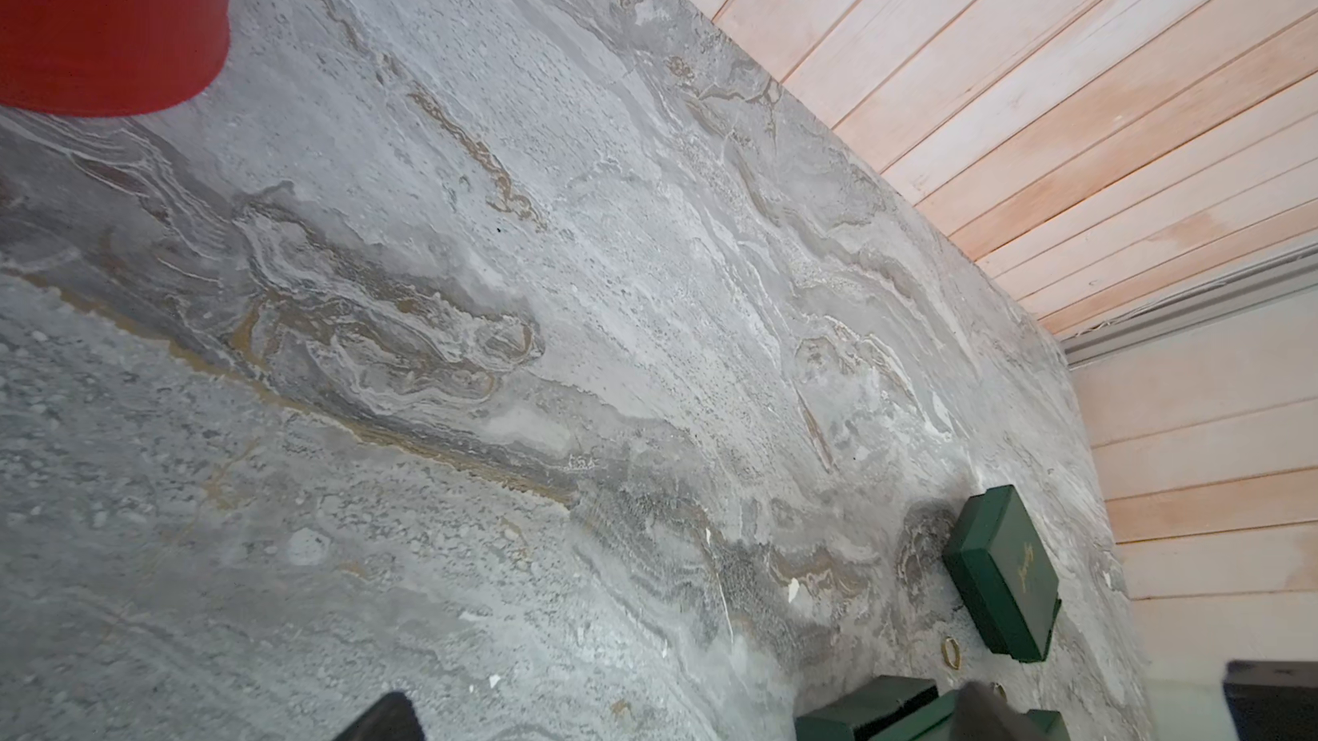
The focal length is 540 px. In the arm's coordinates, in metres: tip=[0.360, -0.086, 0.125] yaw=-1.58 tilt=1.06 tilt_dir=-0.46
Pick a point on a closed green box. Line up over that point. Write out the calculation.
Closed green box: at (1000, 571)
Going straight down, the gripper lands at: (473, 695)
Gap right in the image ≈ 0.325 m
Gap up in the image ≈ 0.063 m
Image right, in the arm's axes = (cos(yaw), sin(yaw)) = (cos(-1.58), sin(-1.58)) = (-0.009, -1.000)
Image up, in the arm's axes = (-sin(yaw), cos(yaw)) = (1.000, -0.009)
Move = gap right * image right + gap up * image up = 0.325 * (-0.009, -1.000) + 0.063 * (1.000, -0.009) = (0.060, -0.326) m
Goal = tip + move = (0.360, -0.086) + (0.060, -0.326) = (0.420, -0.412) m
Distance to move = sqrt(0.060^2 + (-0.326)^2) = 0.331 m
Already lined up (within 0.02 m)? 0.331 >= 0.02, so no
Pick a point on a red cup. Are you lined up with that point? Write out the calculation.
Red cup: at (72, 8)
Going straight down, the gripper lands at: (473, 695)
Gap right in the image ≈ -0.134 m
Gap up in the image ≈ 0.145 m
Image right, in the arm's axes = (cos(yaw), sin(yaw)) = (cos(-1.58), sin(-1.58)) = (-0.009, -1.000)
Image up, in the arm's axes = (-sin(yaw), cos(yaw)) = (1.000, -0.009)
Move = gap right * image right + gap up * image up = -0.134 * (-0.009, -1.000) + 0.145 * (1.000, -0.009) = (0.146, 0.133) m
Goal = tip + move = (0.360, -0.086) + (0.146, 0.133) = (0.506, 0.047) m
Distance to move = sqrt(0.146^2 + 0.133^2) = 0.197 m
Lined up (within 0.02 m)? 0.197 >= 0.02, so no
